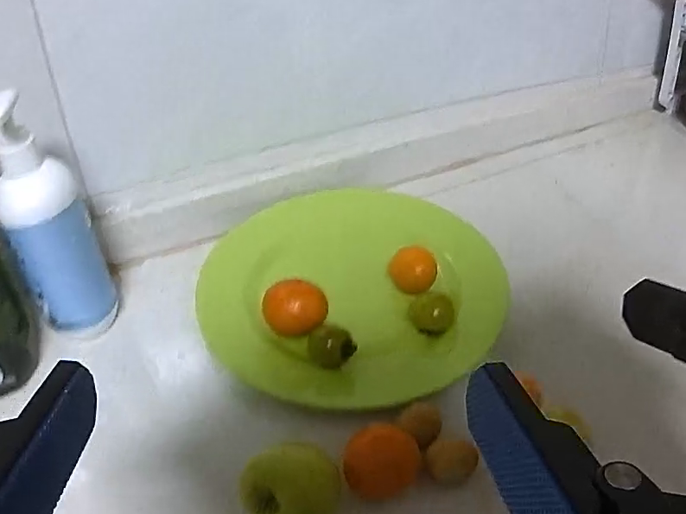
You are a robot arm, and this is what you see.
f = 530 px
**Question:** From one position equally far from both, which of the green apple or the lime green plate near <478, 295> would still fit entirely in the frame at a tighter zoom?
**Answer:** the green apple

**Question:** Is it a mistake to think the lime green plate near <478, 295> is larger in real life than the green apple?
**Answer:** no

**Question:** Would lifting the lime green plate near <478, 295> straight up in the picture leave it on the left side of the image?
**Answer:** no

